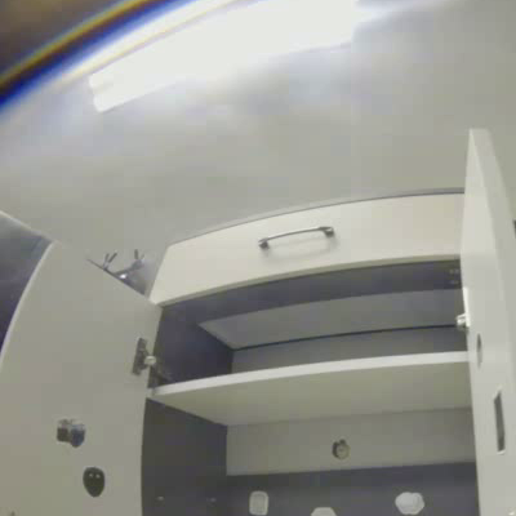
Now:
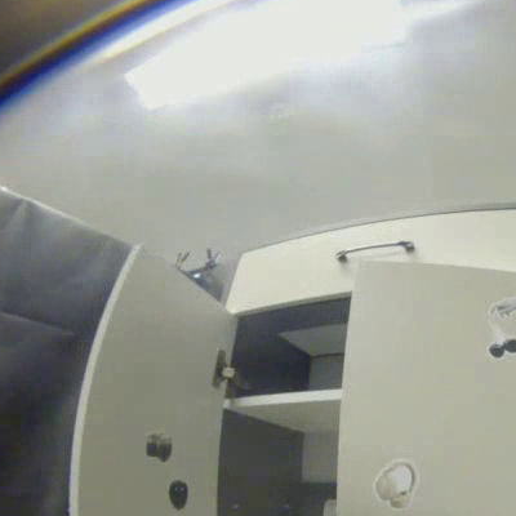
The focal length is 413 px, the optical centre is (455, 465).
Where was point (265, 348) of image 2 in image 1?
[187, 339]
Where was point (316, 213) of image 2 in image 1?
[241, 213]
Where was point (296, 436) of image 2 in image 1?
[219, 429]
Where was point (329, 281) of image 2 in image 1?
[250, 268]
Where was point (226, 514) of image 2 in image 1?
[151, 505]
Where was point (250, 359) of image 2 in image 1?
[173, 349]
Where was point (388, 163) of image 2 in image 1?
[315, 161]
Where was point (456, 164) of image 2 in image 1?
[380, 161]
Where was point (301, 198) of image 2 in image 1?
[227, 197]
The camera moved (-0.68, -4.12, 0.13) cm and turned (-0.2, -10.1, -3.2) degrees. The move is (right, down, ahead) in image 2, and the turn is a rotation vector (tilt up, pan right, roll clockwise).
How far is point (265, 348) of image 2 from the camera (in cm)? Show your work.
Same point in image 1: (187, 339)
Lens distortion: too large to triangulate
Depth: about 63.7 cm
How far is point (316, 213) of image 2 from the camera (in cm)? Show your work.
Same point in image 1: (241, 213)
Lens distortion: too large to triangulate
Depth: about 187.5 cm
